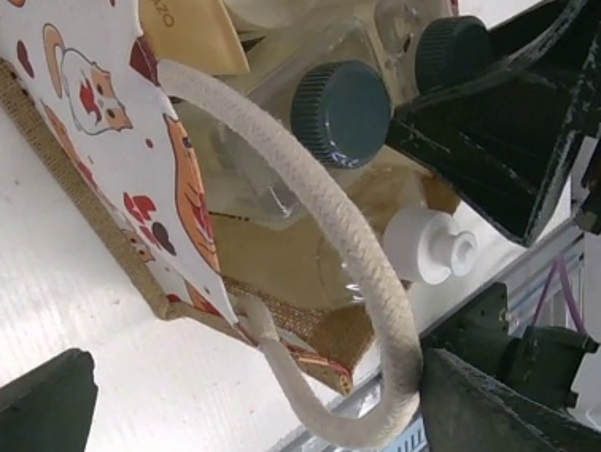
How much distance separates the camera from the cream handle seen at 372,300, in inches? 5.5 inches
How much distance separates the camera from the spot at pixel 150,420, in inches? 15.0 inches
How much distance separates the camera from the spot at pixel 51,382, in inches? 4.5 inches
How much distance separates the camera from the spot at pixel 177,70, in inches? 7.0 inches
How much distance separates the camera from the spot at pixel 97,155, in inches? 9.8 inches
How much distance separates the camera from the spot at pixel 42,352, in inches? 12.8 inches
